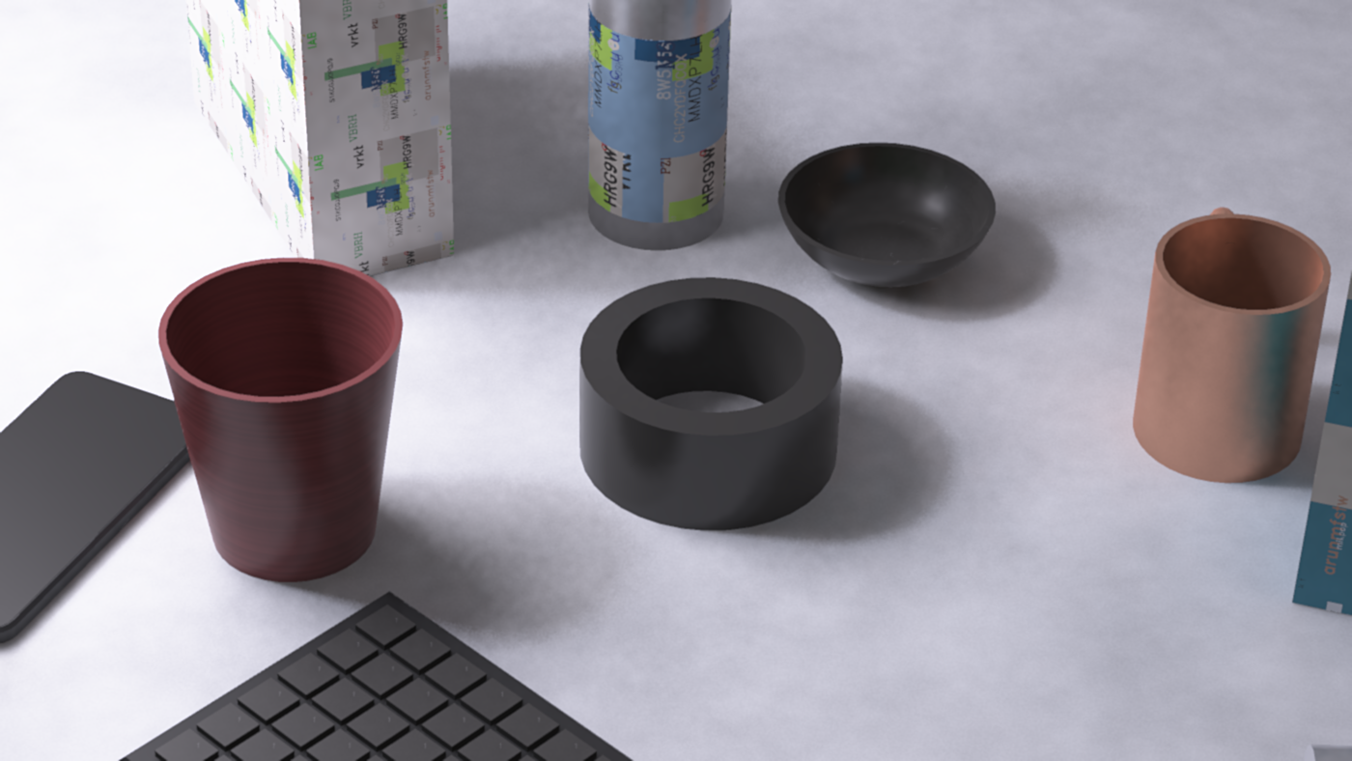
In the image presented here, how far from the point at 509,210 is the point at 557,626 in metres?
0.28

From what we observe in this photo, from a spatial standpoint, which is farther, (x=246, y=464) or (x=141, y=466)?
(x=141, y=466)

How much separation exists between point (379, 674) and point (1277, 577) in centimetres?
35.3

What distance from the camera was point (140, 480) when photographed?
128.5 centimetres

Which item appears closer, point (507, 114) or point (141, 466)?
point (141, 466)

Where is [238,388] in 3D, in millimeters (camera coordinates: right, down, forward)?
(-171, 3, 1269)

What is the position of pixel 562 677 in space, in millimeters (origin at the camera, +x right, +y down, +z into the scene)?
(-42, 111, 1211)

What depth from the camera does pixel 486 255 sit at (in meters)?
1.43

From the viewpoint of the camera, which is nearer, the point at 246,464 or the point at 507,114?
the point at 246,464

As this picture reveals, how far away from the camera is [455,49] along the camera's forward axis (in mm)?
1563

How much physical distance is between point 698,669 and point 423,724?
0.370ft

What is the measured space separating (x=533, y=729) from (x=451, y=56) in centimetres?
48.7

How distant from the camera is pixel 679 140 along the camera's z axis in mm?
1399

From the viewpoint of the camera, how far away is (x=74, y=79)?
1535 mm

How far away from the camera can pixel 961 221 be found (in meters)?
1.43

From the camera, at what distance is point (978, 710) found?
1.20 meters

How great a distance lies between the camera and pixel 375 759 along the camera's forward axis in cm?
115.0
